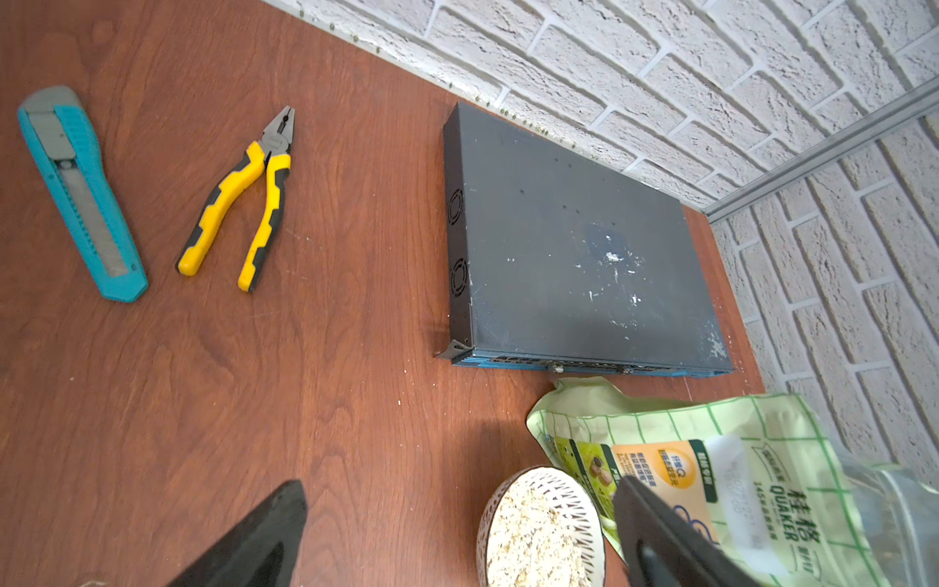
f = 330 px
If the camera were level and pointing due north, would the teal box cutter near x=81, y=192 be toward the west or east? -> west
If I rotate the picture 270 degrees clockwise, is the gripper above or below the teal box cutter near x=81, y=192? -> above
